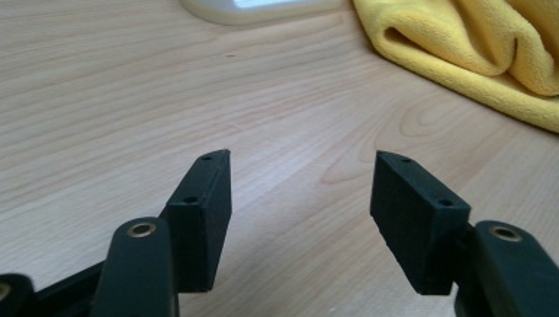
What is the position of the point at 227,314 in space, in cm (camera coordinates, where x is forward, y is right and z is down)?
(11.4, -1.9, 5.7)

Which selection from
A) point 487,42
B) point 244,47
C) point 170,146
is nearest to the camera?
point 170,146

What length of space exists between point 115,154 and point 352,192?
116 millimetres

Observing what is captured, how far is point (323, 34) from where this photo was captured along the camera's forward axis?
261 millimetres

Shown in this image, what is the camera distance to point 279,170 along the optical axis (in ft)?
0.527

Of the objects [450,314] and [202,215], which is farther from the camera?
[450,314]

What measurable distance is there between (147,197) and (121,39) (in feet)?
0.377

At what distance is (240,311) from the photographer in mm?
115

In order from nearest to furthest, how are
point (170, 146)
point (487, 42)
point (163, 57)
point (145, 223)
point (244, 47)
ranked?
point (145, 223) < point (170, 146) < point (163, 57) < point (244, 47) < point (487, 42)

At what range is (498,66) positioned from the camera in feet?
0.833

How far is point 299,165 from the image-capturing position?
167 mm

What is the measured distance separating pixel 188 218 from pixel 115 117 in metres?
0.110

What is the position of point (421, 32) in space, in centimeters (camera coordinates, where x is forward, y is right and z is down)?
(24.9, 11.2, -9.9)

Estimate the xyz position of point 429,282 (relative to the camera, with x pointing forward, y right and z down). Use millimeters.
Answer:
(75, 35, 29)

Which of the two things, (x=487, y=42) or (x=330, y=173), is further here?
(x=487, y=42)

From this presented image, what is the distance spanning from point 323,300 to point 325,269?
1.3 cm

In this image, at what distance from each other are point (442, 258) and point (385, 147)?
12.7cm

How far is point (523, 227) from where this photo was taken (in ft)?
0.588

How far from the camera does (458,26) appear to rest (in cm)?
26.1

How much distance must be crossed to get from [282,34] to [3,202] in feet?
0.663

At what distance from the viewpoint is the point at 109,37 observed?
0.191m

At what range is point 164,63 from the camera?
0.189 meters

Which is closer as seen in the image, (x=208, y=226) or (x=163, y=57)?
(x=208, y=226)
